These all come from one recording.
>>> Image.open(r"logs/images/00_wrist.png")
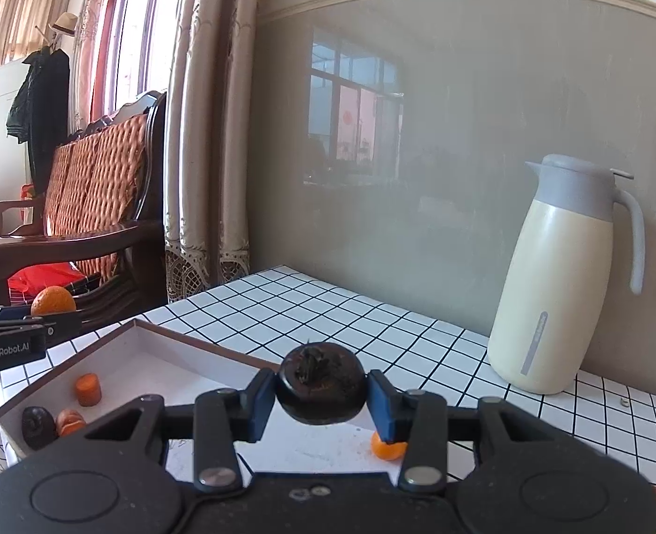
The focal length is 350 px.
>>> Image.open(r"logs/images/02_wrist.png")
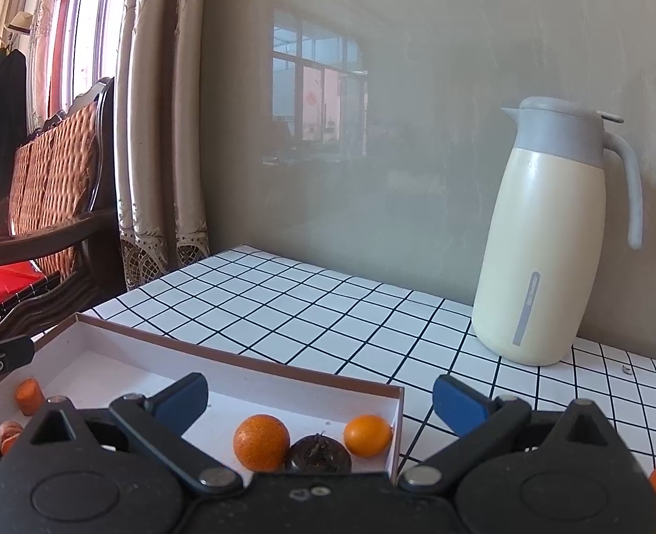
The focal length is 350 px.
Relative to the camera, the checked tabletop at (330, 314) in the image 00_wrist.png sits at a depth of 529 mm.
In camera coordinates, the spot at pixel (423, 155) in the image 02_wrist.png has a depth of 456 mm.
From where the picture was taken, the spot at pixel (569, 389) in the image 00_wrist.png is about 355 mm away.
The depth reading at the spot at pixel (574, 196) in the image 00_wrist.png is 298 mm.
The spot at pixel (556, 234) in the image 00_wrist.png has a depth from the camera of 316 mm.
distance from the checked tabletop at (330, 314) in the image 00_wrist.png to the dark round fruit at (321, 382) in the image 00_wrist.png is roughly 407 mm
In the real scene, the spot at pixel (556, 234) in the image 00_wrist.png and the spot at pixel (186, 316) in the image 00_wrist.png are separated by 497 mm, point to point.
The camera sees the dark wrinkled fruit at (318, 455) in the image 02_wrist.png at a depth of 193 mm.
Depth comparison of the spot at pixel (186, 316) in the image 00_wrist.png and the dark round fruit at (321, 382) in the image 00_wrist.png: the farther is the spot at pixel (186, 316) in the image 00_wrist.png.
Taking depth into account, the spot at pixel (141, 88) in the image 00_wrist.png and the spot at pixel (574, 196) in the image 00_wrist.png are 1582 mm apart.
